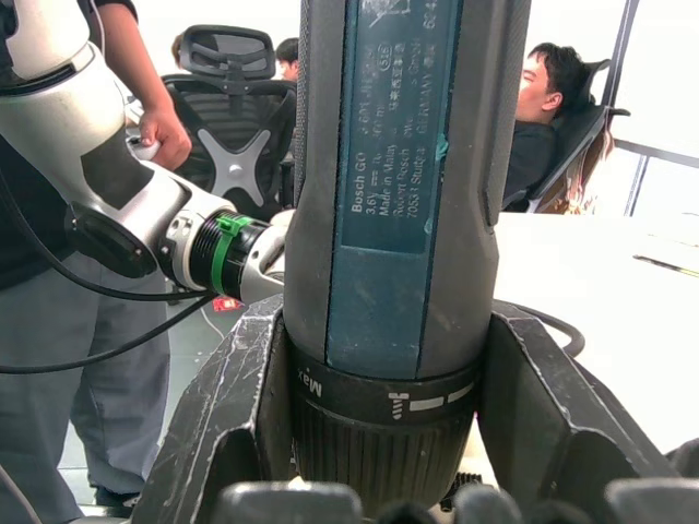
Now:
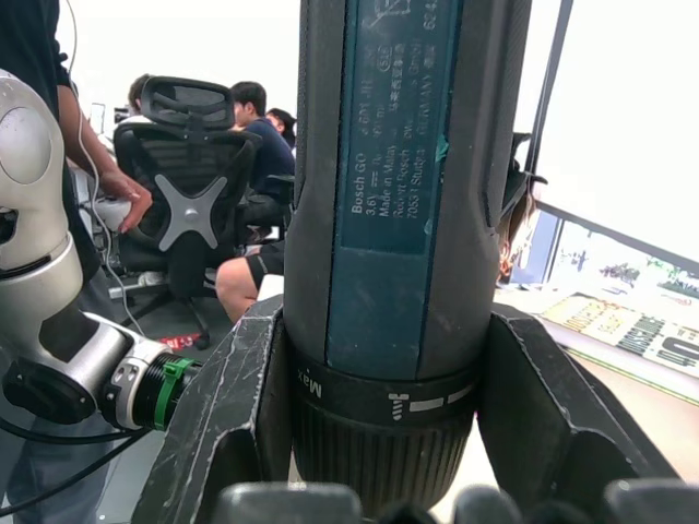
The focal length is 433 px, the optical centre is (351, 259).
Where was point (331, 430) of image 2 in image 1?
on the gripper
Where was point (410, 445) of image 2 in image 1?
on the gripper
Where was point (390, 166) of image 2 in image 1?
moved
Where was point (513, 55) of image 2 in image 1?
on the gripper
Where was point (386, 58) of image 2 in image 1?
moved
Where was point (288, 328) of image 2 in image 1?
on the gripper
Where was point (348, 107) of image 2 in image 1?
moved
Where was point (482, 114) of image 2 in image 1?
on the gripper
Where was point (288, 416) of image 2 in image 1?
on the gripper
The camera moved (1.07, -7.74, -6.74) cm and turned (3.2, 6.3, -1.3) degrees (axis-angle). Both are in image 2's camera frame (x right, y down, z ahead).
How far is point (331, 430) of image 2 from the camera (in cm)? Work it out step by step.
Match in image 1: it moves with the camera, so can't triangulate
Estimated depth ≈ 7.5 cm
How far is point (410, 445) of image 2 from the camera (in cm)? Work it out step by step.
Match in image 1: it moves with the camera, so can't triangulate
Estimated depth ≈ 7.5 cm
